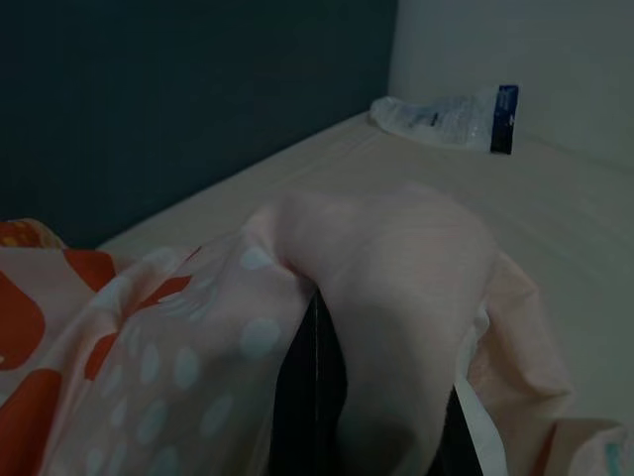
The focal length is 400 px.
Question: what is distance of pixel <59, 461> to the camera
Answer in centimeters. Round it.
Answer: About 12 cm

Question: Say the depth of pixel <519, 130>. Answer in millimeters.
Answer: About 835 mm

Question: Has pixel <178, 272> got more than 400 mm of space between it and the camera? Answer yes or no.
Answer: No

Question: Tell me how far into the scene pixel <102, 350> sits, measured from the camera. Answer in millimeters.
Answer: About 159 mm

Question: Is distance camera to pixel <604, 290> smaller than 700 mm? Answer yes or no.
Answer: Yes

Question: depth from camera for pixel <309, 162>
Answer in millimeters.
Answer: About 806 mm

